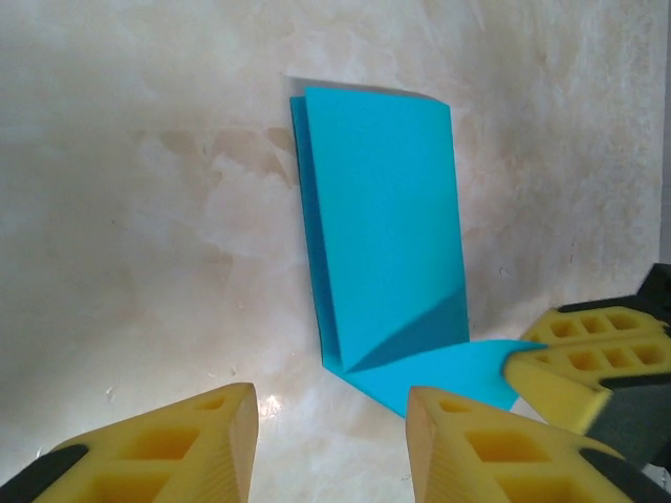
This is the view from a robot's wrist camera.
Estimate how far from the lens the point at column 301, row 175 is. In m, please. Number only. 0.149
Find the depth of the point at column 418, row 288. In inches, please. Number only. 7.4
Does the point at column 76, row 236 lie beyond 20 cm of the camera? Nope.
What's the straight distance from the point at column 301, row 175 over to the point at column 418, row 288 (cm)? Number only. 7.7
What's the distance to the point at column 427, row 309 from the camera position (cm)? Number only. 19.2
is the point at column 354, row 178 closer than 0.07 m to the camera Nope.
